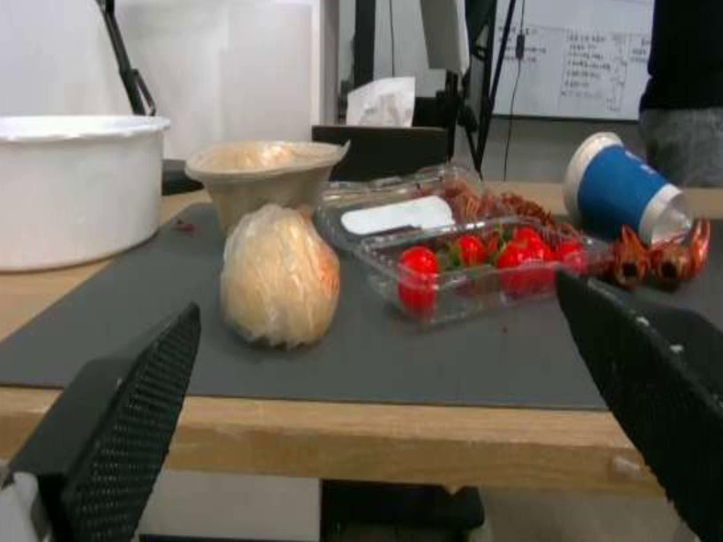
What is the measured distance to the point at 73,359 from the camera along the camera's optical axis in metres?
0.245

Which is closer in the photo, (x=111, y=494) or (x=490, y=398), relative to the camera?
(x=111, y=494)

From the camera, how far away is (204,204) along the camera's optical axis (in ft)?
1.934

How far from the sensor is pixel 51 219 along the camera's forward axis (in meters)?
0.346

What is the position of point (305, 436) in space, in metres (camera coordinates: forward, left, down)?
(0.206, 0.027, 0.060)

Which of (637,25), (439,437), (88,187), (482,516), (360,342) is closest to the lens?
(439,437)

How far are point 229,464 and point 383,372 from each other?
92mm

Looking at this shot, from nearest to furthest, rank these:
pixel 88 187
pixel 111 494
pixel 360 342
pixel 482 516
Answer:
pixel 111 494, pixel 360 342, pixel 88 187, pixel 482 516

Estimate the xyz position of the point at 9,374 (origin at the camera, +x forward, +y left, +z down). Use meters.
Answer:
(0.230, 0.199, 0.044)

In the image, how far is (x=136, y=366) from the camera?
0.086 meters

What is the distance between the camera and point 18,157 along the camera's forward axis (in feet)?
1.043

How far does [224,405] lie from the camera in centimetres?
21.8

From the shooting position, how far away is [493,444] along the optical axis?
0.207m

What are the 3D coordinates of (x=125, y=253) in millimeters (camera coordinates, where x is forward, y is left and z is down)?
(408, 232, -13)

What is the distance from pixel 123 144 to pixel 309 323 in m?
0.241

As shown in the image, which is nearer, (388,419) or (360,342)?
(388,419)

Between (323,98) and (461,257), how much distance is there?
54.3 centimetres

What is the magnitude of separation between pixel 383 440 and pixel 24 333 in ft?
0.796

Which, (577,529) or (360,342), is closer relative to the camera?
(360,342)

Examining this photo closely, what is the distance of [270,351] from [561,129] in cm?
289.2

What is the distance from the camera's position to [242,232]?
272mm

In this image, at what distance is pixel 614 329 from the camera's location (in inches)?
3.75

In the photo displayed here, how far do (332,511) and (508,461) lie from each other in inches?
42.22
